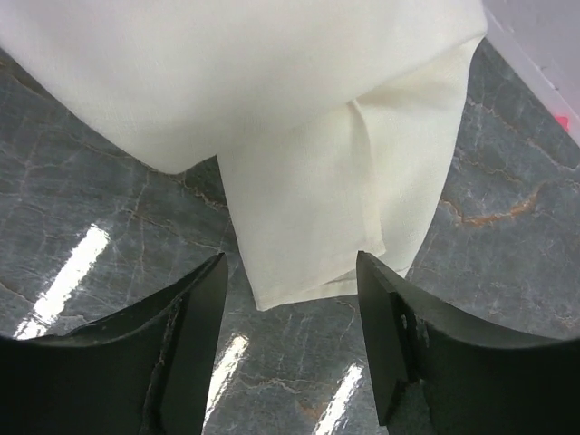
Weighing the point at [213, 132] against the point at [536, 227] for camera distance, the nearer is the point at [213, 132].
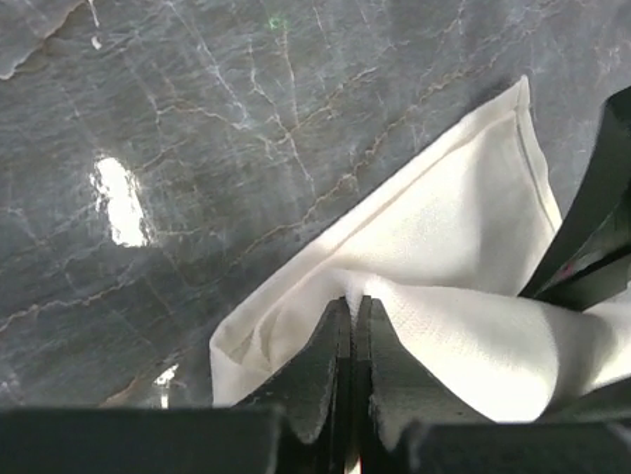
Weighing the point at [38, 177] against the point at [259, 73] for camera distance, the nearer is the point at [38, 177].
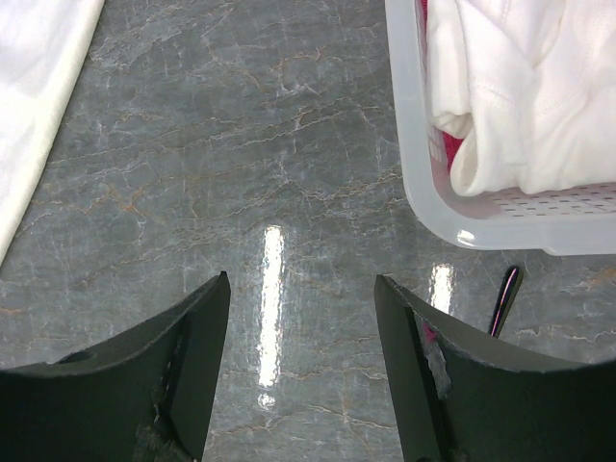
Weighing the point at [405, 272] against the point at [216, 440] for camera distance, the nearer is the point at [405, 272].
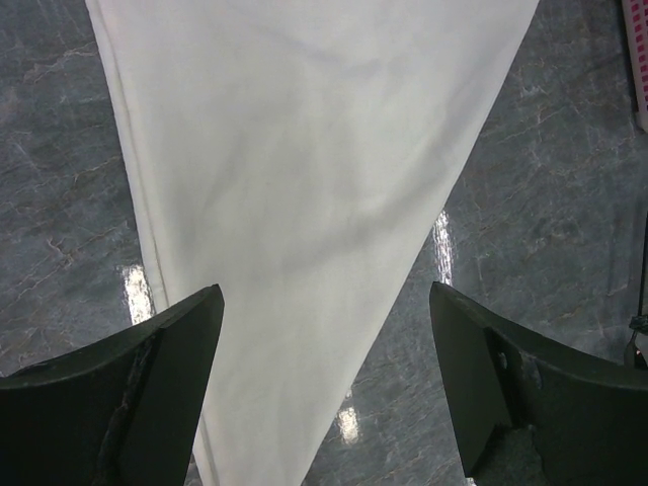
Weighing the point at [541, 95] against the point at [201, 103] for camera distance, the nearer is the point at [201, 103].
